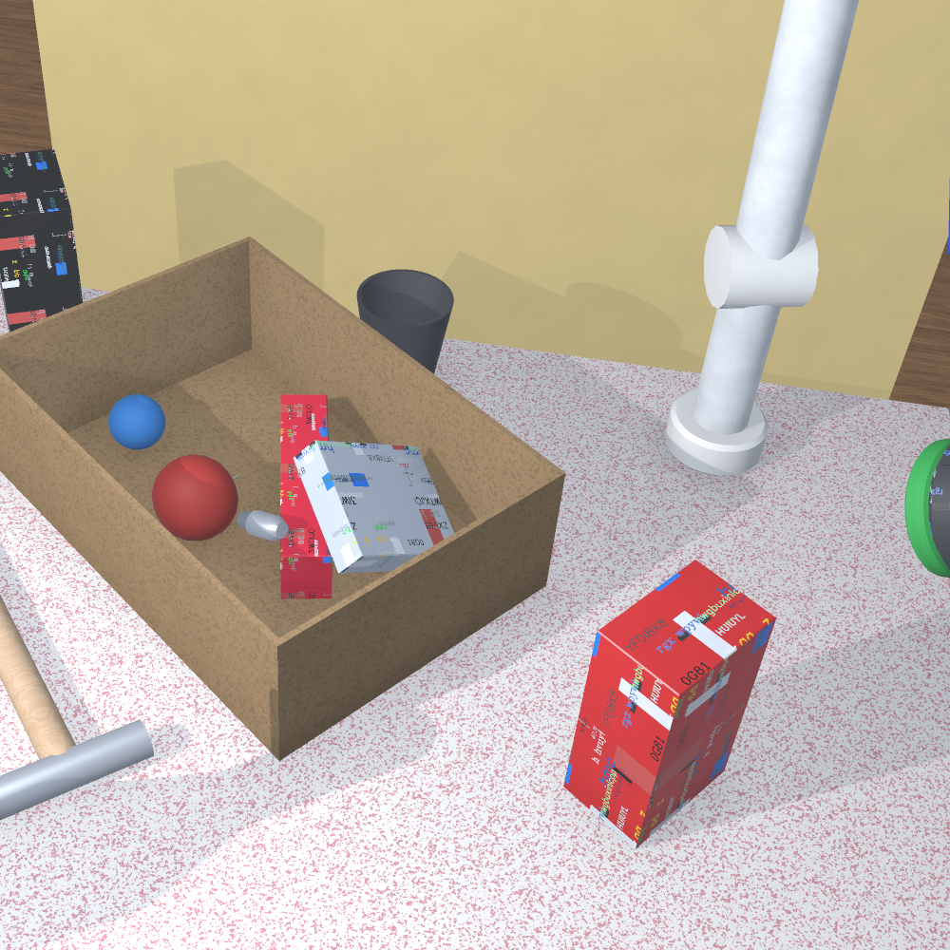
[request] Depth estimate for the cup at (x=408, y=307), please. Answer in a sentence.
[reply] I'd say 1.272 metres.
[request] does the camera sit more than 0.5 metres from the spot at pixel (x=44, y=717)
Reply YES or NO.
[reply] YES
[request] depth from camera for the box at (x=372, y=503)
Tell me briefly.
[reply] About 1.041 metres.
